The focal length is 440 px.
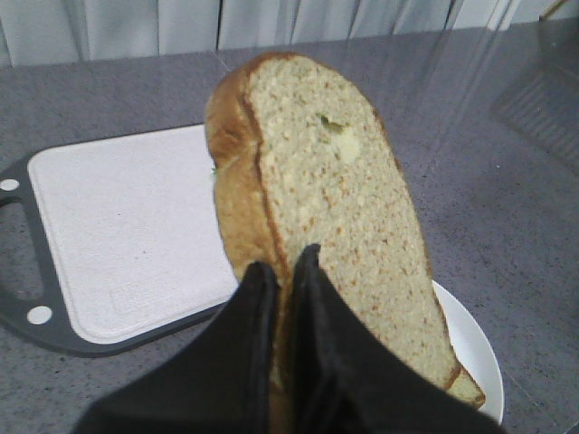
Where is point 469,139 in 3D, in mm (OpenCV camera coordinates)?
(255, -82, 636)

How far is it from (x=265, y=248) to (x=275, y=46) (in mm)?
692

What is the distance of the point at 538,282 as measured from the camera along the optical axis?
0.445 metres

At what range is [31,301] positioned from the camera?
12.84 inches

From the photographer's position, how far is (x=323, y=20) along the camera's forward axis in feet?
2.539

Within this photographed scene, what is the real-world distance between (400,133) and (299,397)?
0.562 meters

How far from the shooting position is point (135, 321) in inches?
13.02

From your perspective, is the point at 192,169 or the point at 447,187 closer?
the point at 192,169

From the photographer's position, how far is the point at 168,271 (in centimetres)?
36.9

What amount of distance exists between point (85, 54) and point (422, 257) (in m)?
0.573

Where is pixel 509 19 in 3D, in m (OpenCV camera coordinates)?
(0.505, -0.409, 1.030)

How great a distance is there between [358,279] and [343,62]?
661 millimetres

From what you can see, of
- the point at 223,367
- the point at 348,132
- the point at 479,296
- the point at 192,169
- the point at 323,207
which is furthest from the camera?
the point at 192,169

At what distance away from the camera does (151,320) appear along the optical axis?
13.14 inches

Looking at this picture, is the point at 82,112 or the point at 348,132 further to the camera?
the point at 82,112

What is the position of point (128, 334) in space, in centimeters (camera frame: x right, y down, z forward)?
(-11.6, 10.0, 32.2)

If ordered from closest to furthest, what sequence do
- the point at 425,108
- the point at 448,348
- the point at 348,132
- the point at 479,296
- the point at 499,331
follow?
1. the point at 348,132
2. the point at 448,348
3. the point at 499,331
4. the point at 479,296
5. the point at 425,108

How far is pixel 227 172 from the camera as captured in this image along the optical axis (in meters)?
0.123

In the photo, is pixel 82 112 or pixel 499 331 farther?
pixel 82 112

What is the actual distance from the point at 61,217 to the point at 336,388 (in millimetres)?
387

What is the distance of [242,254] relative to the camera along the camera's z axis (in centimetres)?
11.9

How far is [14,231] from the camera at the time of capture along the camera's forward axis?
377mm

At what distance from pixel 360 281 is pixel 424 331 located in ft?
0.160
